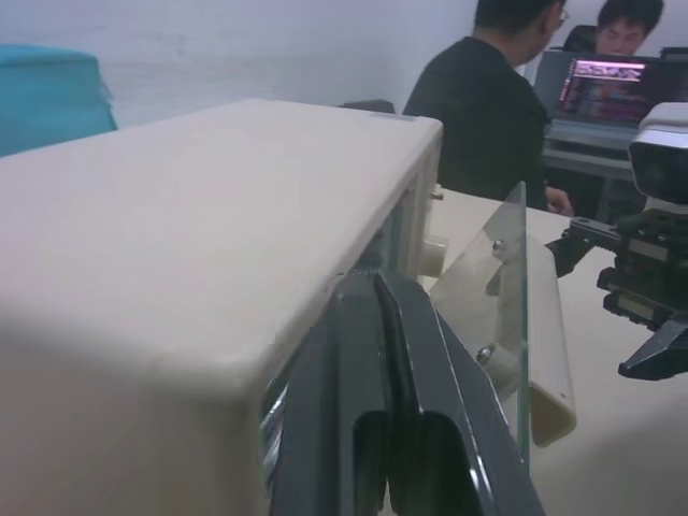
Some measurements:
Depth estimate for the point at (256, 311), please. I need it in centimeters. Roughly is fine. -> It's about 9 centimeters away.
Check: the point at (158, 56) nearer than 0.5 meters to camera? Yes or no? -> No.
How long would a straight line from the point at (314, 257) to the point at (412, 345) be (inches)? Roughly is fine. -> roughly 2 inches
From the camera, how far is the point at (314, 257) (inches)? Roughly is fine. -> Depth: 5 inches.
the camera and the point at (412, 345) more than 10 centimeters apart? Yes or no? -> No.
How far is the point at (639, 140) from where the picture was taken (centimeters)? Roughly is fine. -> The depth is 22 centimeters.
